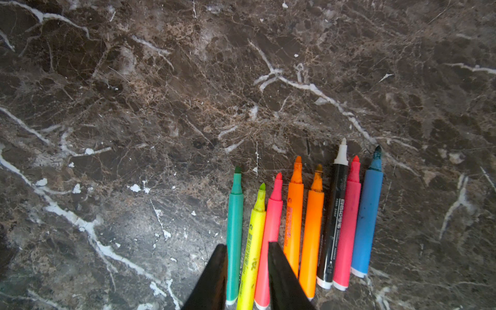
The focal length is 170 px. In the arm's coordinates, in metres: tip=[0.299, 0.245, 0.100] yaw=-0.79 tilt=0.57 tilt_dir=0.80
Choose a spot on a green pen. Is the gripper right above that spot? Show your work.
Green pen: at (234, 214)
Going straight down, the gripper lands at: (248, 216)
Error right in the picture ≈ -0.013 m
Error up in the picture ≈ 0.002 m
Picture right, in the arm's axes = (cos(yaw), sin(yaw)) = (cos(-0.79), sin(-0.79)) = (0.704, -0.710)
Picture up, in the arm's axes = (-sin(yaw), cos(yaw)) = (0.710, 0.704)
Move = error right × picture right + error up × picture up = -0.013 × (0.704, -0.710) + 0.002 × (0.710, 0.704) = (-0.008, 0.011) m
Target = tip + move = (0.299, 0.245) + (-0.008, 0.011) = (0.291, 0.256) m
Distance to move = √((-0.008)² + 0.011²) = 0.014 m
Lined up (within 0.02 m)? 0.014 < 0.02, so yes
